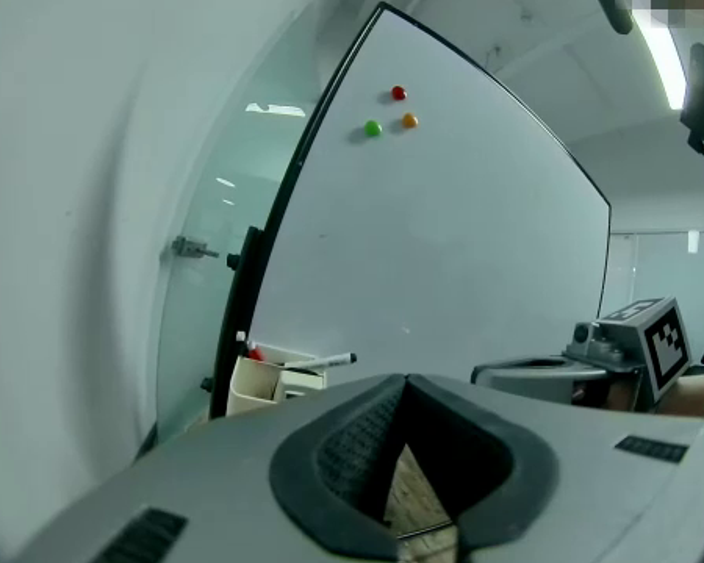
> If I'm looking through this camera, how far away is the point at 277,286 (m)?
0.360 m
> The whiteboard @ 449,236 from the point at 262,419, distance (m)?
0.429 m
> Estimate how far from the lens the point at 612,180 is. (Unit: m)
1.729 m
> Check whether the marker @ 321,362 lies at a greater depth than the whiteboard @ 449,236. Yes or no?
No
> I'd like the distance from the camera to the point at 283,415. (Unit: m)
0.079 m
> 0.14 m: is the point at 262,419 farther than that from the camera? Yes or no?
No
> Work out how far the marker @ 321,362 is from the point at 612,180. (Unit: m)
3.879 m
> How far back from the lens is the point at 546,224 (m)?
0.497 m
